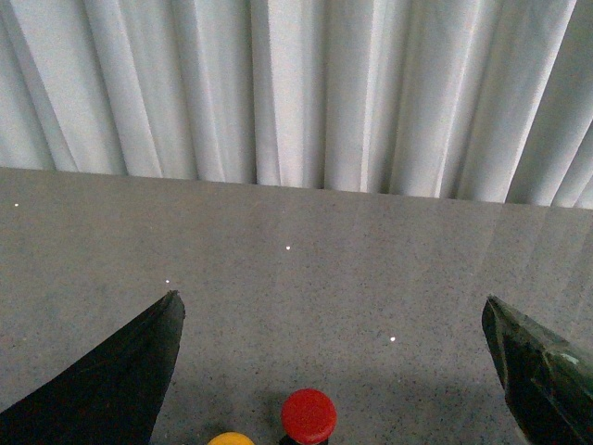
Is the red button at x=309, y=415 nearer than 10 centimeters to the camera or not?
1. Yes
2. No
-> 2
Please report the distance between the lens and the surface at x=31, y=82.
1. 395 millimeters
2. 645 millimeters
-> 2
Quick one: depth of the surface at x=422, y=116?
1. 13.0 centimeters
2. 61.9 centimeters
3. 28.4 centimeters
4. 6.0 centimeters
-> 2
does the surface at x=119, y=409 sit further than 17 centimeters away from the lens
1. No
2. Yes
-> 1
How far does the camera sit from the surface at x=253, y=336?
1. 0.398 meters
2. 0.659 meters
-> 1
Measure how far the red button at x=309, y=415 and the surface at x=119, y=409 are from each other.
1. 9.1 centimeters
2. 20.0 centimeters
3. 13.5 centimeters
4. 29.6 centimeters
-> 2
